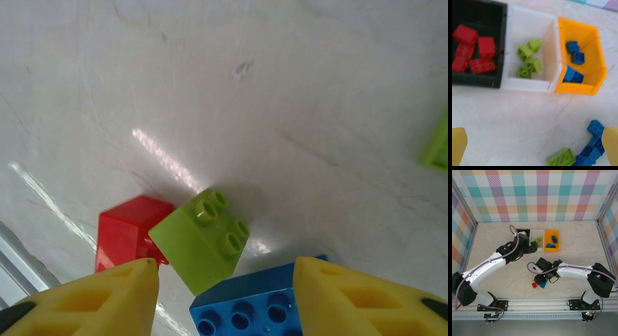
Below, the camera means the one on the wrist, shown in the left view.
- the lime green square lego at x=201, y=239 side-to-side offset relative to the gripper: left 0.8 cm
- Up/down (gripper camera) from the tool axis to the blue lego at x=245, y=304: down
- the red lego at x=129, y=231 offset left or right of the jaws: left 3.8 cm
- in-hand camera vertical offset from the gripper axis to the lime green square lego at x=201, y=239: up 0.5 cm
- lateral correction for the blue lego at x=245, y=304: right 0.9 cm
